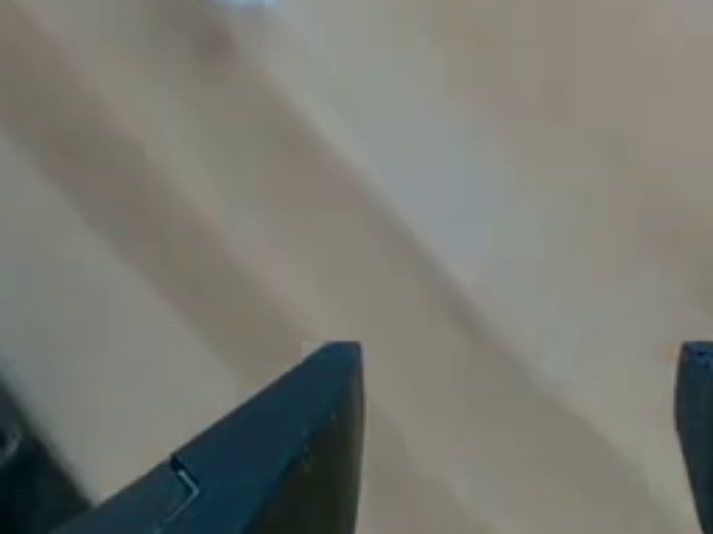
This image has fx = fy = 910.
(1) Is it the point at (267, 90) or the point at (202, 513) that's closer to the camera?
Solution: In this photo, of the point at (267, 90) and the point at (202, 513), the one closer to the camera is the point at (202, 513).
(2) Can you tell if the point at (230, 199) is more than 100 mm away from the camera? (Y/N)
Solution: Y
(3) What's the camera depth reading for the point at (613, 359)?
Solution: The image puts the point at (613, 359) at a depth of 234 mm.
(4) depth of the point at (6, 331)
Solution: Measured from the camera, the point at (6, 331) is 317 mm away.
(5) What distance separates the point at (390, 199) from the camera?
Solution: Seen from the camera, the point at (390, 199) lies at a depth of 256 mm.
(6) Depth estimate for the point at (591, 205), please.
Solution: The point at (591, 205) sits 233 mm from the camera.
